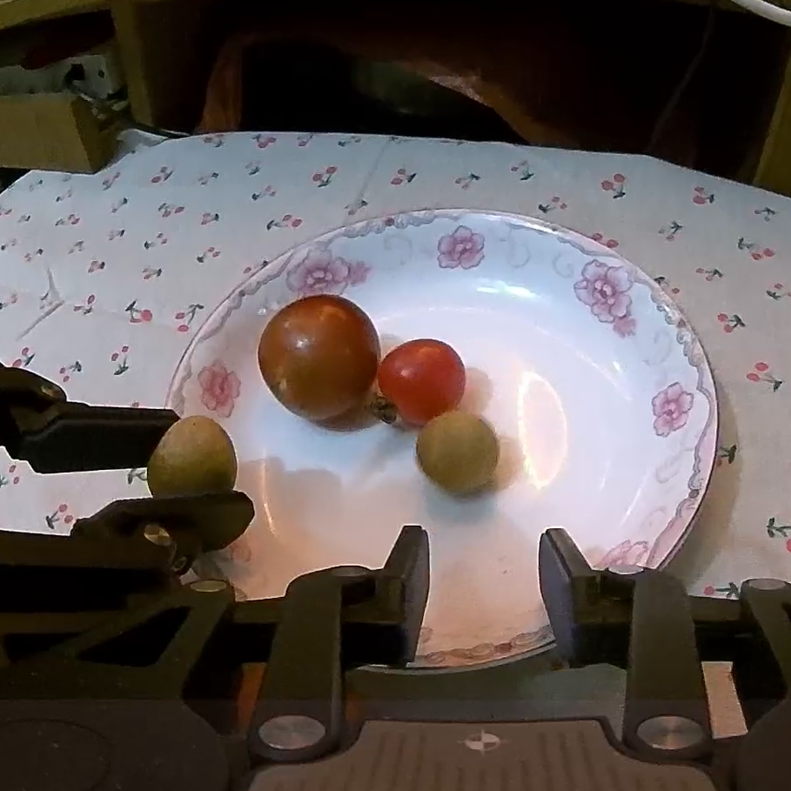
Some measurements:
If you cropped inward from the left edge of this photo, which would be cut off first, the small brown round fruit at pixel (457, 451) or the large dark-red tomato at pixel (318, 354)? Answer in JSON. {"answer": "the large dark-red tomato"}
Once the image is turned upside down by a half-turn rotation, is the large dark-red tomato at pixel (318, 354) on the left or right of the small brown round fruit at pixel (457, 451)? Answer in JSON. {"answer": "right"}
